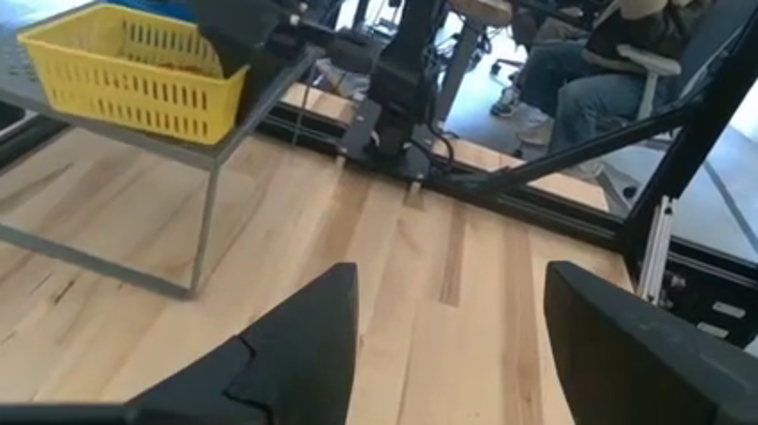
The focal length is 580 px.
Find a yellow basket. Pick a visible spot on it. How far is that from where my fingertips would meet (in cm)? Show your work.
Where the fingertips would meet: pixel (459, 286), depth ≈ 11.0 cm
Yellow basket: pixel (158, 97), depth ≈ 41.2 cm
Ahead = object depth - fingertip depth = 41.2 - 11.0 = 30.2 cm
Right of the fingertips ≈ -18.7 cm
Down from the fingertips ≈ -8.2 cm
Total distance = √(ahead² + right² + down²) = √(30.2² + (-18.7)² + (-8.2)²) = 36.5 cm
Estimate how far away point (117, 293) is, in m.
0.499
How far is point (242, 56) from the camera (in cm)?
41.9
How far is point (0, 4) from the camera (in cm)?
272.6
